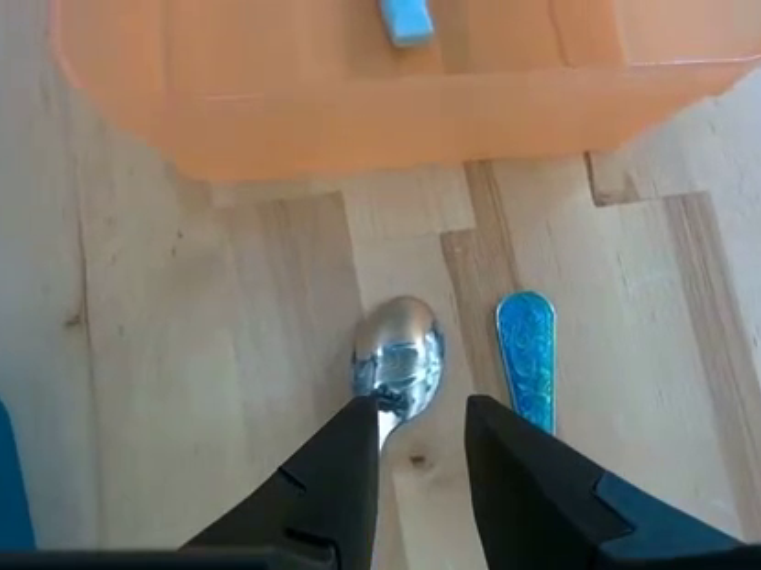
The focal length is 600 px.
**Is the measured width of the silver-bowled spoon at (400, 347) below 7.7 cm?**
Yes

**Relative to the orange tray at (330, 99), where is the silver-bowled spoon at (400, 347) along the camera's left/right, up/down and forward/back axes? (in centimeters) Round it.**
Right 2 cm; down 6 cm; forward 5 cm

